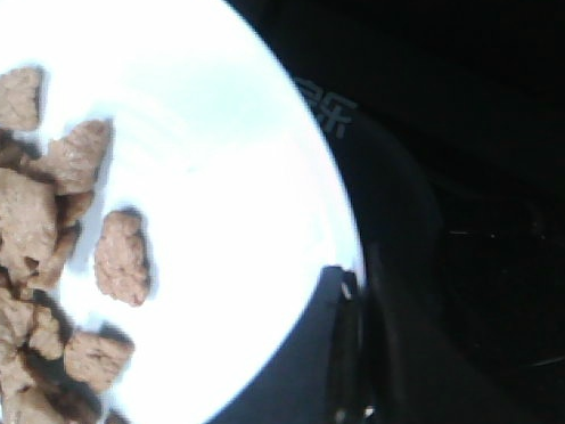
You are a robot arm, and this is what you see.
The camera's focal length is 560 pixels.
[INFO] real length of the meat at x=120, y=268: 2.3 cm
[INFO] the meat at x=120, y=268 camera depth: 14.8 cm
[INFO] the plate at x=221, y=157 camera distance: 13.5 cm
